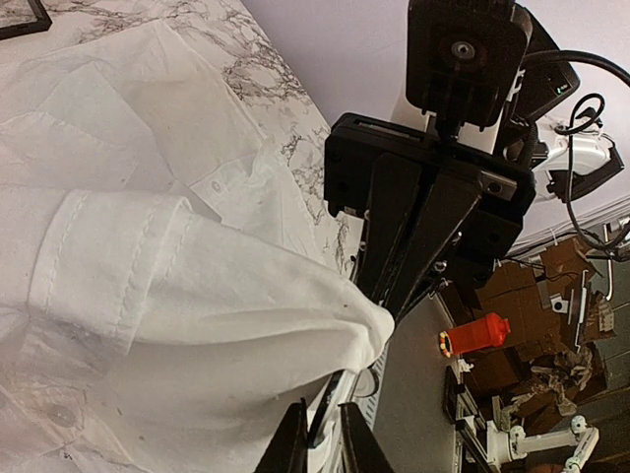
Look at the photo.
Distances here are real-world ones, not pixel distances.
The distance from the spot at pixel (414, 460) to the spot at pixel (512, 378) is 284.3 centimeters.
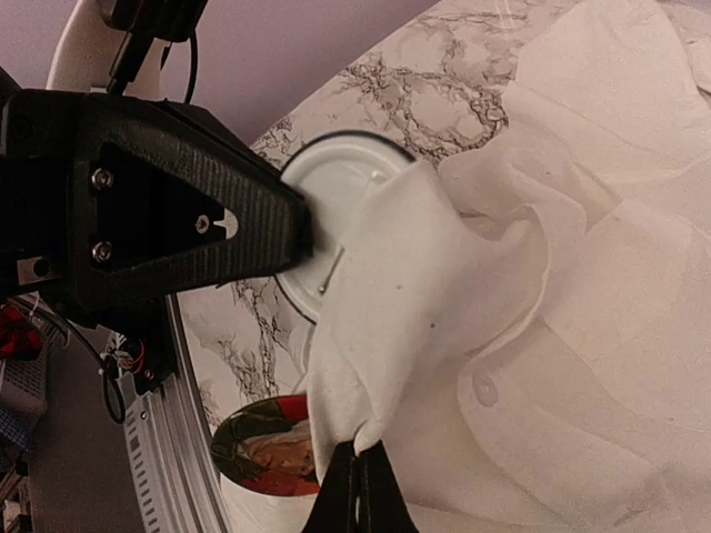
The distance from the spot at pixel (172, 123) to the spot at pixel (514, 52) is 39.4 centimeters.
